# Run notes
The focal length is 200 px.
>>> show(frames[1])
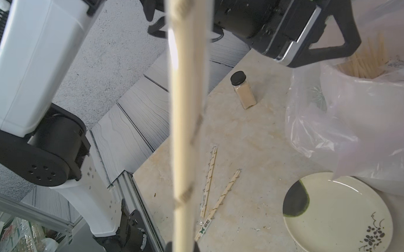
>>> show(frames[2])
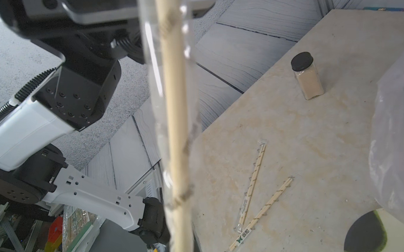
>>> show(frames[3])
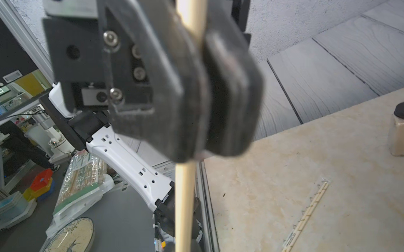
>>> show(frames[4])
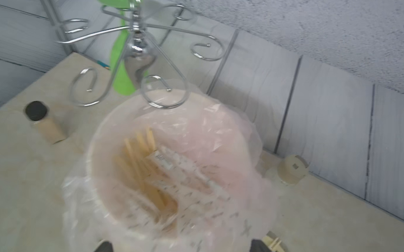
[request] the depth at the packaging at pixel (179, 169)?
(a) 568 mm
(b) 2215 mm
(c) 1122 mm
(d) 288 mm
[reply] (d) 288 mm
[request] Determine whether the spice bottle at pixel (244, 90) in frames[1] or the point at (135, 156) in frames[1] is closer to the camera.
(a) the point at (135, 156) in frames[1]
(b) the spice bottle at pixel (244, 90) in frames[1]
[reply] (b) the spice bottle at pixel (244, 90) in frames[1]
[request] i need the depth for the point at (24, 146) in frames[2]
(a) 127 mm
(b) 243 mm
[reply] (b) 243 mm
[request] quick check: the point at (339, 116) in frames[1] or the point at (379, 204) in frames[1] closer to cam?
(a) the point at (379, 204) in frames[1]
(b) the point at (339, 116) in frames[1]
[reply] (b) the point at (339, 116) in frames[1]
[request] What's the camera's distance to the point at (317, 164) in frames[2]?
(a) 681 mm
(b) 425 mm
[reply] (b) 425 mm
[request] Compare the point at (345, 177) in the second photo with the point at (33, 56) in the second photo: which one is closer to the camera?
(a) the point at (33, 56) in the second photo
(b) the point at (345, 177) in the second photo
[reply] (b) the point at (345, 177) in the second photo
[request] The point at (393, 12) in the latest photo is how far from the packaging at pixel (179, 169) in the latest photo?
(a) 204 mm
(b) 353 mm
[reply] (b) 353 mm
